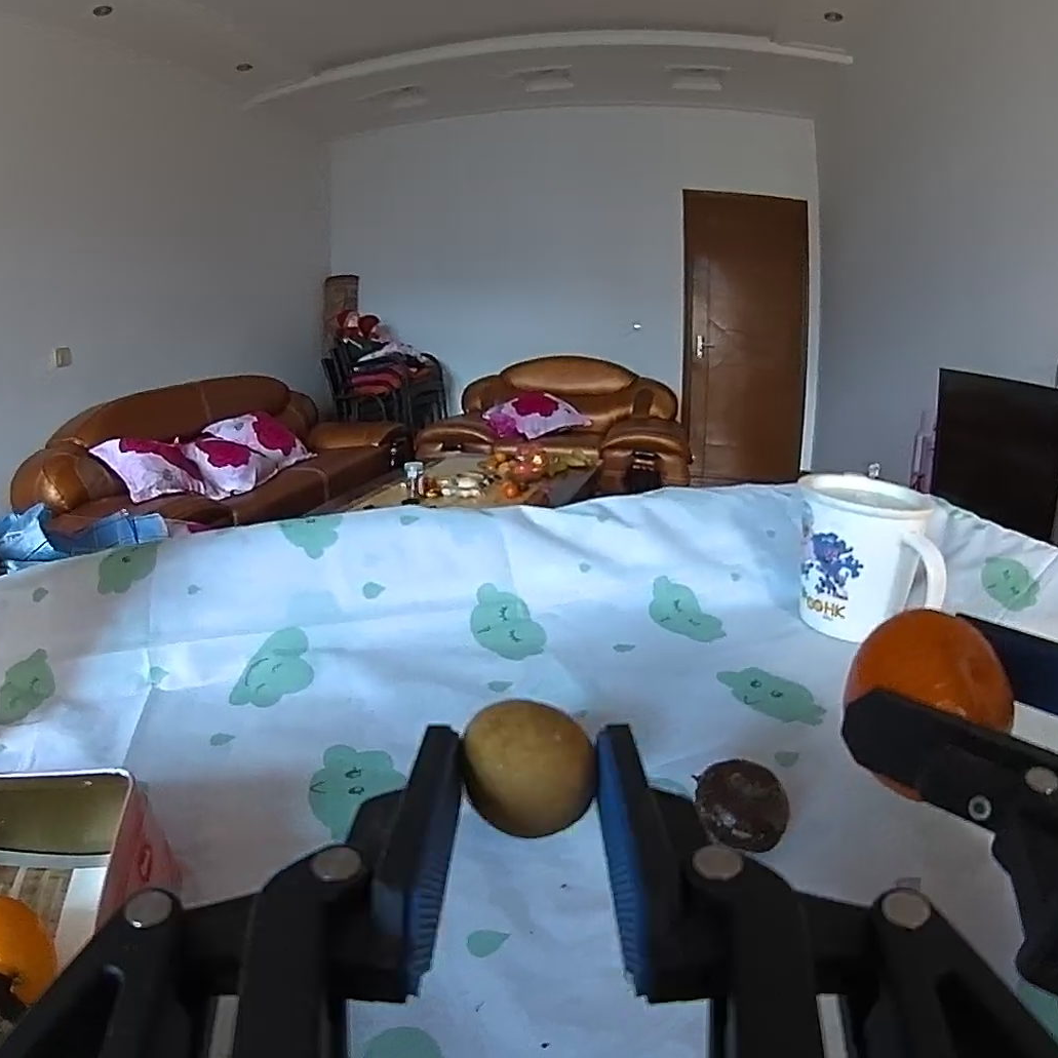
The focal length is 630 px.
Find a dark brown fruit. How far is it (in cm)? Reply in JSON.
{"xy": [738, 800], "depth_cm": 21.4}
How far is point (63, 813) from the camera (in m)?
0.184
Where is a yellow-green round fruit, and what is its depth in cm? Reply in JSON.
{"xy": [529, 763], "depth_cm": 10.9}
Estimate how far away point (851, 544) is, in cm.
35.8
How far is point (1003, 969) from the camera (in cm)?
13.9
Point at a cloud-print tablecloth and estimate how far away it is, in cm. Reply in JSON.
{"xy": [361, 623], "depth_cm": 38.3}
